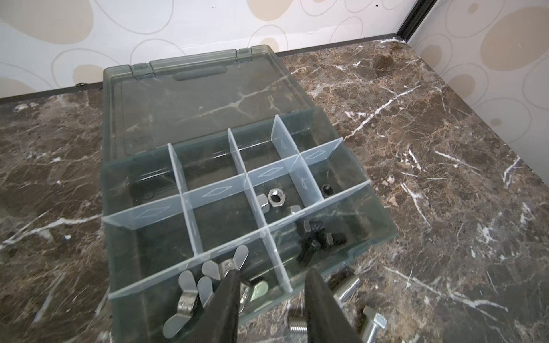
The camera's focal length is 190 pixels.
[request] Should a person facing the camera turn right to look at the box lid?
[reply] yes
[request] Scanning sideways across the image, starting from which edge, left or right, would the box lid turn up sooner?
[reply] left
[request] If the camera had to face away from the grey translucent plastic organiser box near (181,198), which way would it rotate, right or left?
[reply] right
